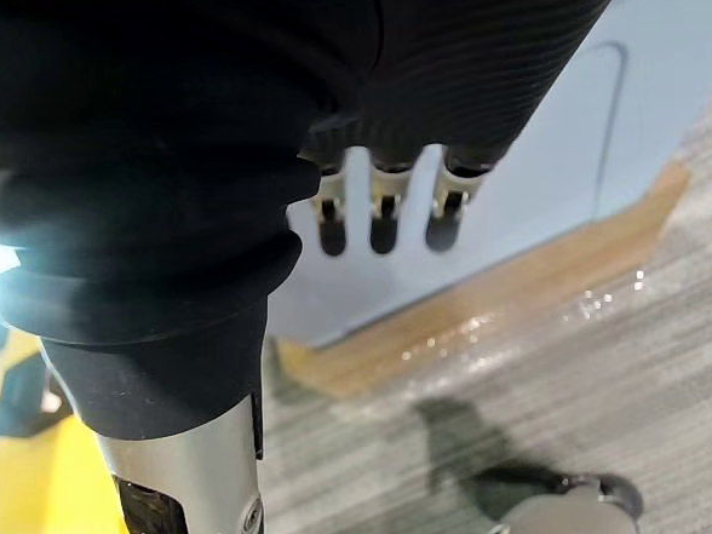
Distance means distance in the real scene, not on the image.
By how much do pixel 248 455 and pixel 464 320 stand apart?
49.3cm

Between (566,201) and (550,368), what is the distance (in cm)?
26.2

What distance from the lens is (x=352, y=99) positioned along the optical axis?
6.5 centimetres

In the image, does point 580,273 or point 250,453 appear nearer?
point 250,453

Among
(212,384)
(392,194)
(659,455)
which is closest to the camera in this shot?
(212,384)

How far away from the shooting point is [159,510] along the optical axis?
6.1cm

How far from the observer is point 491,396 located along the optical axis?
49.4 cm

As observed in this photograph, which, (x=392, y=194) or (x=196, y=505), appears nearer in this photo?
(x=196, y=505)

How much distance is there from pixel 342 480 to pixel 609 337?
1.332ft

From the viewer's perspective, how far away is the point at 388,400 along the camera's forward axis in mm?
532

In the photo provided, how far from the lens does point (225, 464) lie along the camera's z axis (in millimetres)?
64

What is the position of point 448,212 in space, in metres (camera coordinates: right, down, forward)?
(0.042, -0.025, 0.172)

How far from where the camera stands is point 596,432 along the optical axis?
1.471ft

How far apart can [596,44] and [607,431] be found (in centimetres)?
44.3

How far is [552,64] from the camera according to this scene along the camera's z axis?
0.226 ft

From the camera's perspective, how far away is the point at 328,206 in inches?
5.85

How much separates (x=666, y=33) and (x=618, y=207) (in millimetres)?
223

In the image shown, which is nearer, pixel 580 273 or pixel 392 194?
pixel 392 194

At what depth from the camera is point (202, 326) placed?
2.01 inches

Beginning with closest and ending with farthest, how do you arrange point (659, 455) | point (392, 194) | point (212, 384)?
point (212, 384)
point (392, 194)
point (659, 455)

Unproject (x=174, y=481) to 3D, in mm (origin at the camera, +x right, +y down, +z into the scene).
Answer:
(-31, 37, 60)

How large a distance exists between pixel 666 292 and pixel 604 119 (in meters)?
0.36

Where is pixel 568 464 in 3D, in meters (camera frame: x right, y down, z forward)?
(0.255, 0.238, 0.442)
